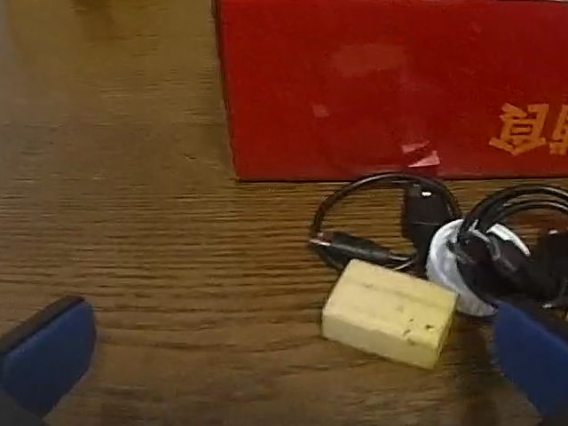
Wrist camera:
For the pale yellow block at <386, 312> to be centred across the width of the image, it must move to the left.
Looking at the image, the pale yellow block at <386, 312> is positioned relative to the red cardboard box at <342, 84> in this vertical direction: down.
